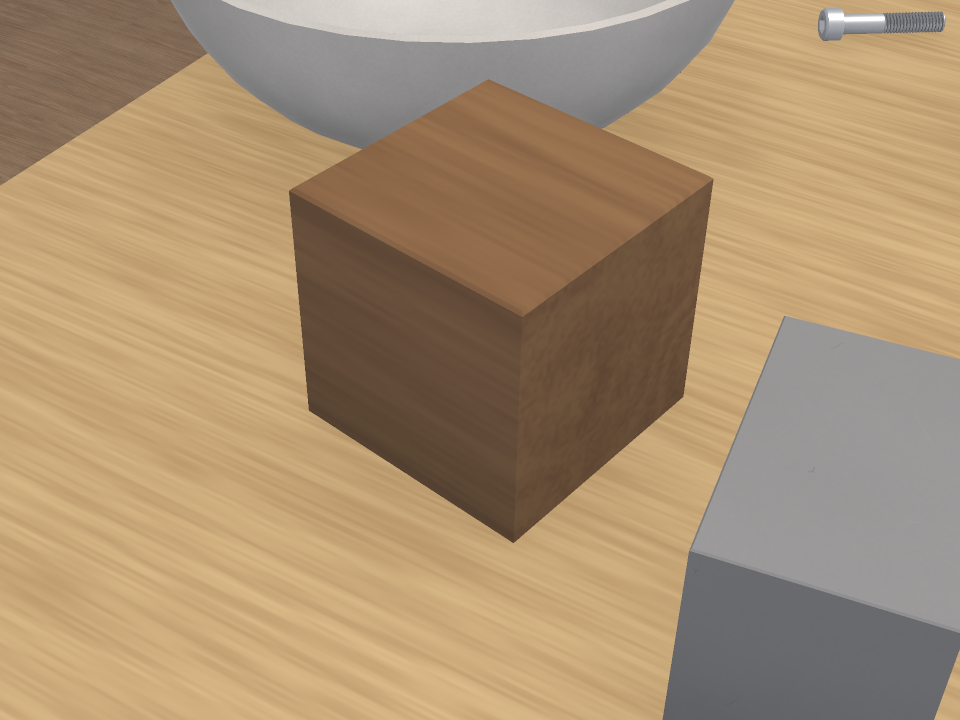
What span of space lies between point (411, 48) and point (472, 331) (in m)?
0.085

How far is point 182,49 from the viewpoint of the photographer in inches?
83.90

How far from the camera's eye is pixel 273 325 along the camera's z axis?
0.310 metres

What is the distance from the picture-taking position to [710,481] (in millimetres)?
274

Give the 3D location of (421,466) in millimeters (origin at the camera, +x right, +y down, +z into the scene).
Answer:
(-11, 20, 269)

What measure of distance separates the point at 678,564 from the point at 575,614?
0.075ft

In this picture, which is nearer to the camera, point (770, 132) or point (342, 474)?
point (342, 474)

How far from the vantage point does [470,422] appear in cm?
25.1

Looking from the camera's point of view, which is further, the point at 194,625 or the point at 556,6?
the point at 556,6

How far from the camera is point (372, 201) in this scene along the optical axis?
0.250 m

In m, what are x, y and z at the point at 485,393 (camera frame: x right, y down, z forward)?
(0.001, 0.006, 0.243)

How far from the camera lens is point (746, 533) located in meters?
0.193

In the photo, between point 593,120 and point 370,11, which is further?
point 370,11

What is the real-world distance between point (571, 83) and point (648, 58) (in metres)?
0.020

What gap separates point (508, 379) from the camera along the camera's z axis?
0.777ft

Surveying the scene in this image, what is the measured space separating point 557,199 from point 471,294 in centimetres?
3.0

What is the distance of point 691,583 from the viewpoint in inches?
7.67
